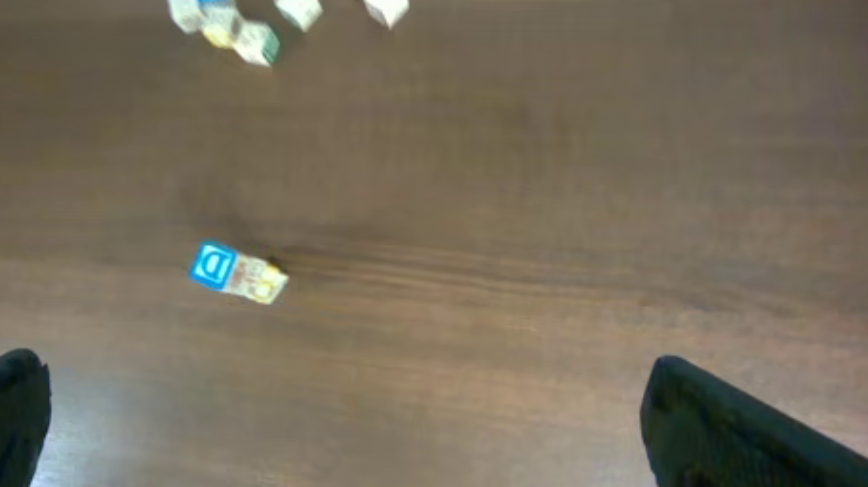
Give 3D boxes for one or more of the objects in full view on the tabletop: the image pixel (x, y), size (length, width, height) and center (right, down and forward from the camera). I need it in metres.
1. white toy block: [256, 42], [0.037, 0.035, 0.034], [-0.168, -0.190, 0.574] m
2. white toy block: [221, 25], [0.036, 0.033, 0.032], [-0.206, -0.215, 0.582] m

